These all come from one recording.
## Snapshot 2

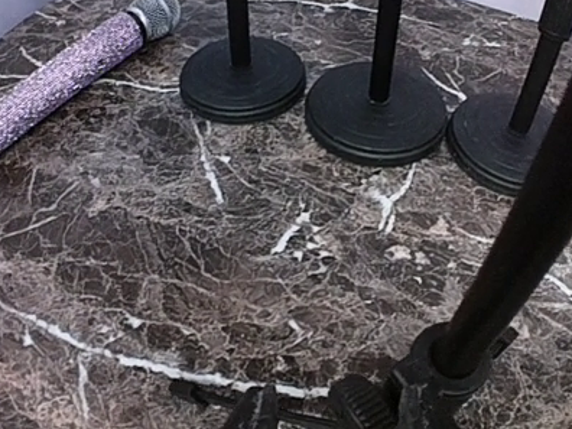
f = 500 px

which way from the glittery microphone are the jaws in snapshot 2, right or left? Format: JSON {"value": "right"}
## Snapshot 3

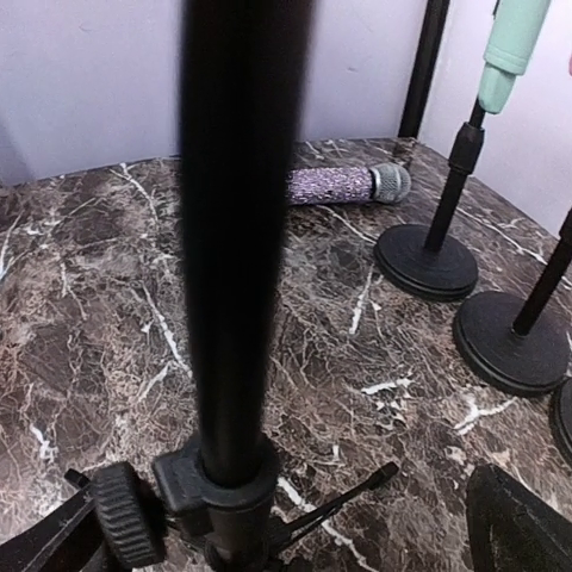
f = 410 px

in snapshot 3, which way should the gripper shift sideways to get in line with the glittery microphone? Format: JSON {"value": "right"}
